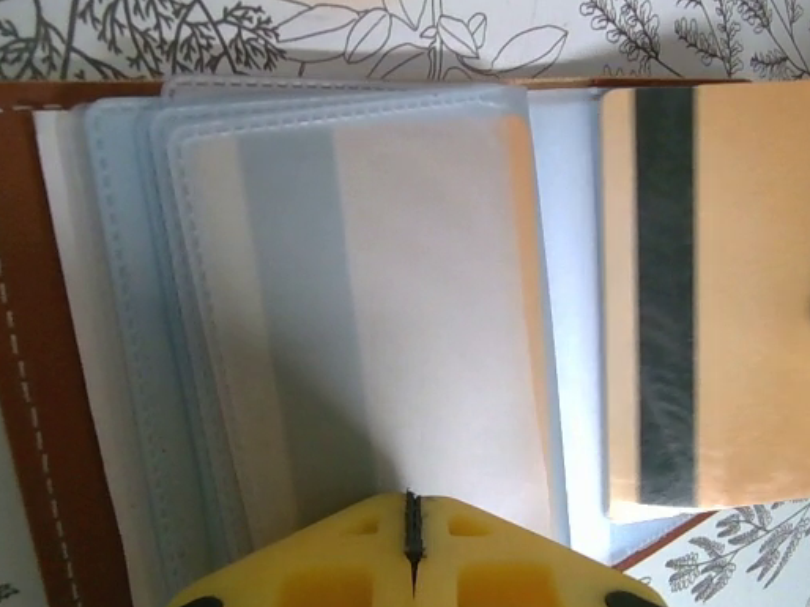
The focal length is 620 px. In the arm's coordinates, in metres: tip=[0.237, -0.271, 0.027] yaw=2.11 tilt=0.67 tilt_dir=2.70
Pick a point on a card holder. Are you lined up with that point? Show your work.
Card holder: pixel (10, 319)
Going straight down, the gripper lands at: (367, 498)
Gap right in the picture ≈ -0.050 m
Gap up in the picture ≈ 0.035 m
Picture right, in the arm's axes = (cos(yaw), sin(yaw)) = (cos(2.11), sin(2.11)) = (-0.513, 0.858)
Picture up, in the arm's axes = (-sin(yaw), cos(yaw)) = (-0.858, -0.513)
Move = gap right · picture right + gap up · picture up = -0.050 · (-0.513, 0.858) + 0.035 · (-0.858, -0.513) = (-0.004, -0.061) m
New position = tip + move = (0.237, -0.271) + (-0.004, -0.061) = (0.233, -0.332) m
Distance to move = √((-0.004)² + (-0.061)²) = 0.061 m
Lined up (within 0.02 m)? 0.061 ≥ 0.02, so no
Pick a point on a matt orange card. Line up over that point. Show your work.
Matt orange card: pixel (774, 287)
Going straight down, the gripper lands at: (367, 498)
Gap right in the picture ≈ 0.081 m
Gap up in the picture ≈ 0.033 m
Picture right, in the arm's axes = (cos(yaw), sin(yaw)) = (cos(2.11), sin(2.11)) = (-0.513, 0.858)
Picture up, in the arm's axes = (-sin(yaw), cos(yaw)) = (-0.858, -0.513)
Move = gap right · picture right + gap up · picture up = 0.081 · (-0.513, 0.858) + 0.033 · (-0.858, -0.513) = (-0.070, 0.053) m
New position = tip + move = (0.237, -0.271) + (-0.070, 0.053) = (0.167, -0.218) m
Distance to move = √((-0.070)² + 0.053²) = 0.088 m
Lined up to begin with (within 0.02 m)? 0.088 ≥ 0.02, so no
